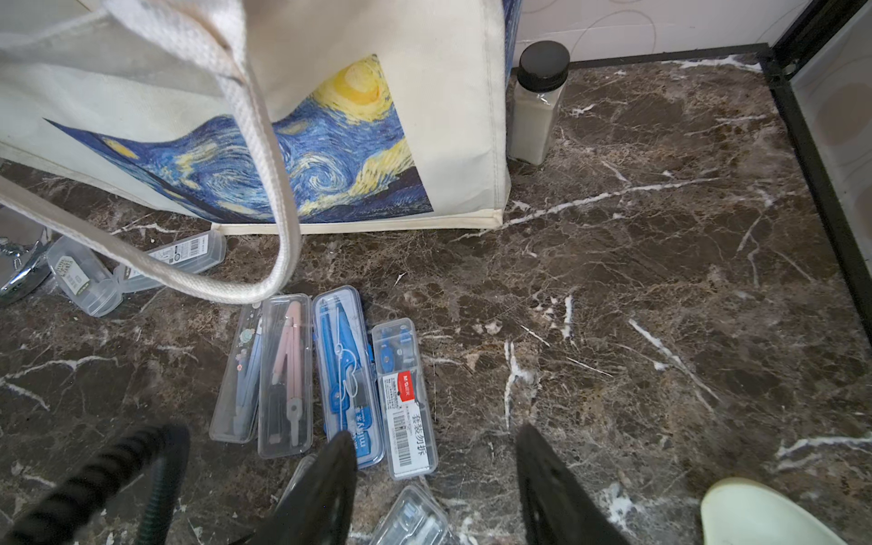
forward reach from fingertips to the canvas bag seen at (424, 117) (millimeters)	138
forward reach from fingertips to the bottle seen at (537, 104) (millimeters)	246
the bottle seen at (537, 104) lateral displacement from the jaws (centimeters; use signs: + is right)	9
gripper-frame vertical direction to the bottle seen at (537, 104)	up
